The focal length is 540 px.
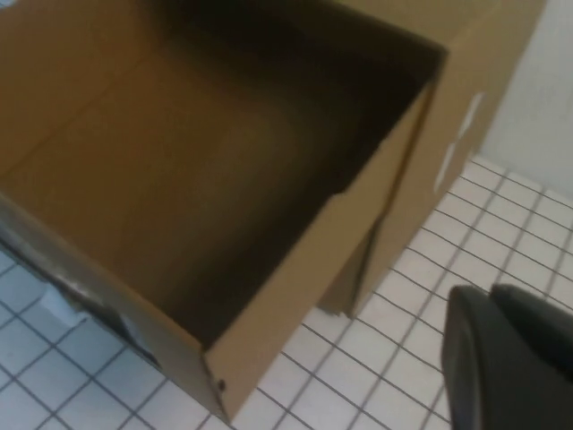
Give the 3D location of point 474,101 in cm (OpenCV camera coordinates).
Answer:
(18.2, -11.1, 50.6)

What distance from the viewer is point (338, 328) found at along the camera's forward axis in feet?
1.710

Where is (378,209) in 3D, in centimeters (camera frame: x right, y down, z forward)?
(7.2, -0.9, 39.2)

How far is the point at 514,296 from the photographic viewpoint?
10.5 centimetres

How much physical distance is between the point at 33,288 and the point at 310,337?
264mm

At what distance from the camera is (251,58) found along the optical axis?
453mm

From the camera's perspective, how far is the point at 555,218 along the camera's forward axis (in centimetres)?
67.2

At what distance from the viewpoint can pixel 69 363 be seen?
0.464 metres

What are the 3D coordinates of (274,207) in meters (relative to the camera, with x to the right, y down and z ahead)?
(-0.004, -0.010, 0.406)

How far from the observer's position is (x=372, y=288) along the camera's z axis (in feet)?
1.764

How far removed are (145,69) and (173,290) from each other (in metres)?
0.197

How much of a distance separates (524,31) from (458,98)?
0.620 feet

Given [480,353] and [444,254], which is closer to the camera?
[480,353]

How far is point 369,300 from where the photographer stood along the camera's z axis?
21.63 inches

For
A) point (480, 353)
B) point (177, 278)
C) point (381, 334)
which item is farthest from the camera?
point (381, 334)

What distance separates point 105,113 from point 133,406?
0.782 feet

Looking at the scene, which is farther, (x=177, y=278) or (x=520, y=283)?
(x=520, y=283)

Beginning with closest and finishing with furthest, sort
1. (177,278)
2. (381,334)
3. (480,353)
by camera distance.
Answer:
(480,353) < (177,278) < (381,334)

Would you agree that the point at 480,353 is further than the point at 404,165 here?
No

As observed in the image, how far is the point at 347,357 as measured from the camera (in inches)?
19.67

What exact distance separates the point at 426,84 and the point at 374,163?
0.239 feet

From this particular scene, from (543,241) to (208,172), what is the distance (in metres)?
0.432

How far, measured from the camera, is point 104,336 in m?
0.485
